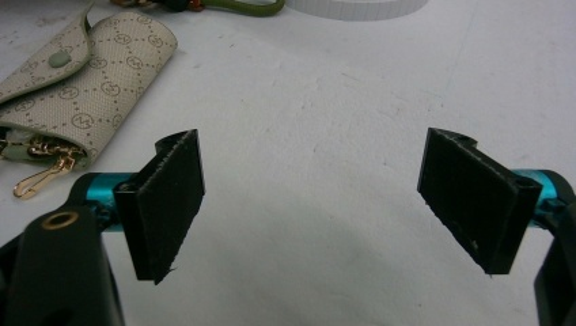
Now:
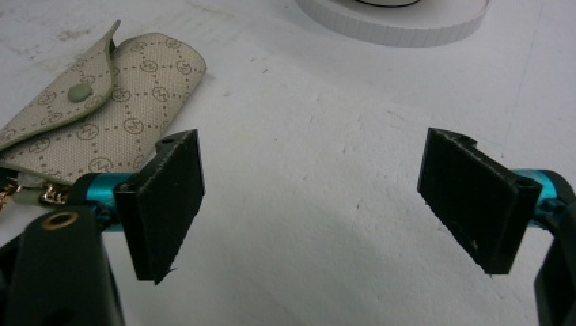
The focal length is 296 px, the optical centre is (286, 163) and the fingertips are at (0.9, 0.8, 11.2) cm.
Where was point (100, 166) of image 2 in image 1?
[81, 120]
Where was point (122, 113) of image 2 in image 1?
[100, 77]
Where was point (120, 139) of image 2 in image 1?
[99, 99]
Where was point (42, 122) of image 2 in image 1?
[26, 85]
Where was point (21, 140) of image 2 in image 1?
[6, 100]
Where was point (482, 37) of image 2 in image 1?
[430, 10]
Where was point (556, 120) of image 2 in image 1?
[490, 75]
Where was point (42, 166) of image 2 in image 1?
[29, 121]
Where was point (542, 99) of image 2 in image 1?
[479, 59]
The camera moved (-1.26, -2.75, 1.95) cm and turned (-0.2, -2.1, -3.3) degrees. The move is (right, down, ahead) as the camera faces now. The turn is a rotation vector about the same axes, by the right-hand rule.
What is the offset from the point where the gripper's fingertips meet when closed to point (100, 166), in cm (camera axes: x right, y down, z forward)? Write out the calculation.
In image 1: (81, 120)
Lens distortion: small
With the camera's turn undone = (81, 120) rotated by (0.2, 2.1, 3.3) degrees = (99, 109)
Parallax in y = 109 - 166 = -57 px
Pixels from centre = 109 - 163 = -54 px
Depth = (focal length * move down - pixels from centre * move ahead) / parallax = (296 * (-2.75) - (-54) * 1.95) / (-57) = (-814 - (-105.3)) / (-57) = -708.7 / (-57) = 12.4 cm
Right of the camera = (x - centre x) * depth / focal length = (100 - 286) * 12.4 / 296 = -7.8 cm
Down from the camera = (y - centre y) * depth / focal length = (166 - 163) * 12.4 / 296 = 0.1 cm
From the fingertips = (right, down, depth) - fingertips = (-7.8, 0.1, 12.4) - (0.9, 0.8, 11.2) = (-8.7, -0.7, 1.2) cm
Between the fingers? no
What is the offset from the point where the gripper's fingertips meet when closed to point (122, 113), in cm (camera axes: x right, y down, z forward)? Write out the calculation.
In image 1: (100, 77)
Lens distortion: small
With the camera's turn undone = (100, 77) rotated by (0.2, 2.1, 3.3) degrees = (120, 68)
Parallax in y = 68 - 113 = -45 px
Pixels from centre = 68 - 163 = -95 px
Depth = (focal length * move down - pixels from centre * move ahead) / parallax = (296 * (-2.75) - (-95) * 1.95) / (-45) = (-814 - (-185.25)) / (-45) = -628.75 / (-45) = 14.0 cm
Right of the camera = (x - centre x) * depth / focal length = (122 - 286) * 14.0 / 296 = -7.8 cm
Down from the camera = (y - centre y) * depth / focal length = (113 - 163) * 14.0 / 296 = -2.4 cm
From the fingertips = (right, down, depth) - fingertips = (-7.8, -2.4, 14.0) - (0.9, 0.8, 11.2) = (-8.7, -3.2, 2.8) cm
Between the fingers? no
